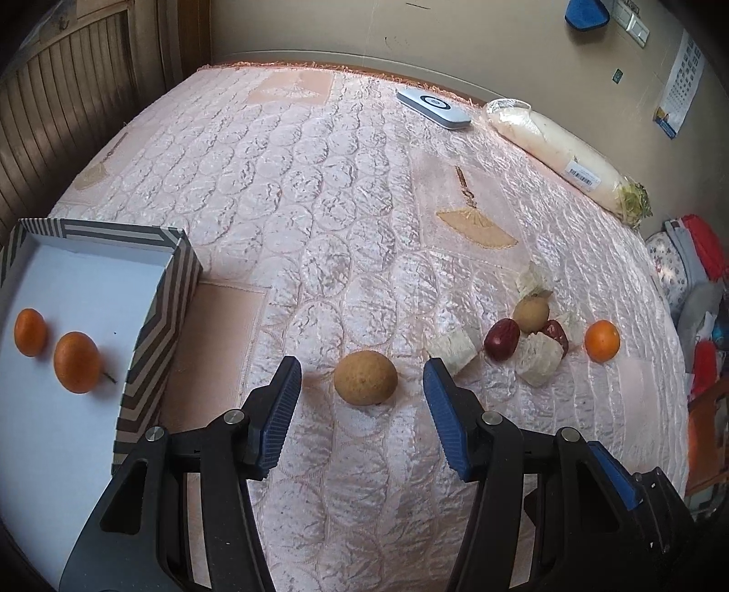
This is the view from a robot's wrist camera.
I need to know which of the bed located at x=319, y=205 and the striped box located at x=155, y=328 is farther from the camera.
A) the striped box
B) the bed
B
Please verify whether the lens is less than 8 inches from the brown round fruit located at x=365, y=378.
A) No
B) Yes
B
depth of point x=408, y=445
A) 12.5 inches
B) 4.8 inches
C) 3.0 inches
D) 7.8 inches
B
From where the camera is, is point x=433, y=394 the more distant one compared to point x=349, y=254?
A) Yes
B) No
B
How far into the scene is point x=163, y=432, counting from the camera?
A) 5.1 inches
B) 2.5 inches
B
Say which is more distant from the camera: point x=442, y=123 or point x=380, y=395.
A) point x=442, y=123
B) point x=380, y=395
A
How far from the camera would you say point x=239, y=359 is?
A) 5.0 inches
B) 3.3 inches
A
How far is the bed located at x=319, y=205 to the brown round fruit located at x=365, y=378?
A) 4.9 inches
B) 2.8 inches
A
